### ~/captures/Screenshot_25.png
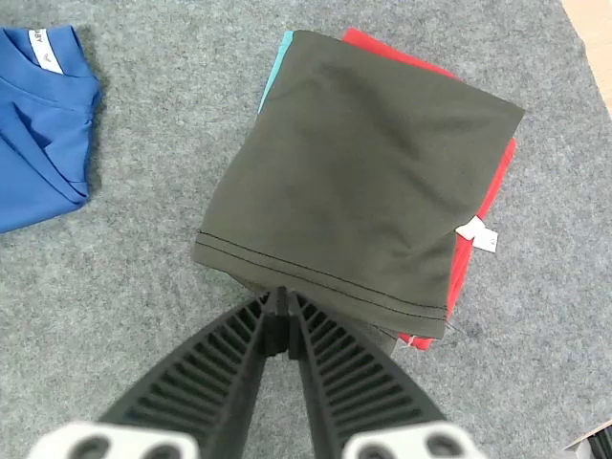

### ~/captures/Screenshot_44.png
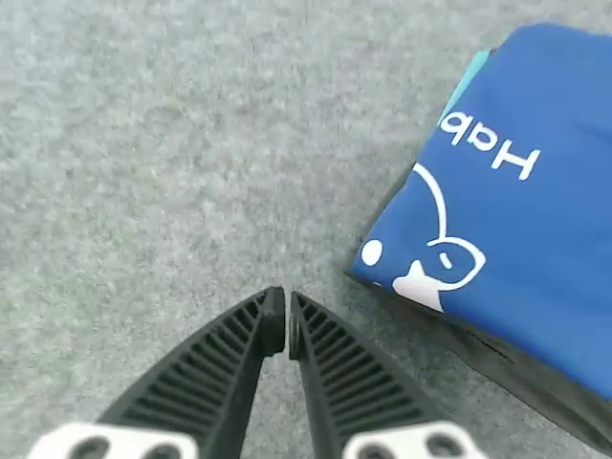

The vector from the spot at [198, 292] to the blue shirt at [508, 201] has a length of 160 millimeters.
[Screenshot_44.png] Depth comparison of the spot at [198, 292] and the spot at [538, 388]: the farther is the spot at [198, 292].
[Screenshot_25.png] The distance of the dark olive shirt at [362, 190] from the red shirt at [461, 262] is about 78 millimeters.
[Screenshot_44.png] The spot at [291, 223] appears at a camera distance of 249 millimeters.
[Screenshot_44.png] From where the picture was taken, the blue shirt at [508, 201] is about 199 millimeters away.
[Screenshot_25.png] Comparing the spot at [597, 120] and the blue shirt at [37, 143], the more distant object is the spot at [597, 120].
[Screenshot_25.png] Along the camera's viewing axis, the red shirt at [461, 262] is 275 millimeters out.
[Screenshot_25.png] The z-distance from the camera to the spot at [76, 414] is 269 millimeters.
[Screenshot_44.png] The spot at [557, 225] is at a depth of 192 millimeters.
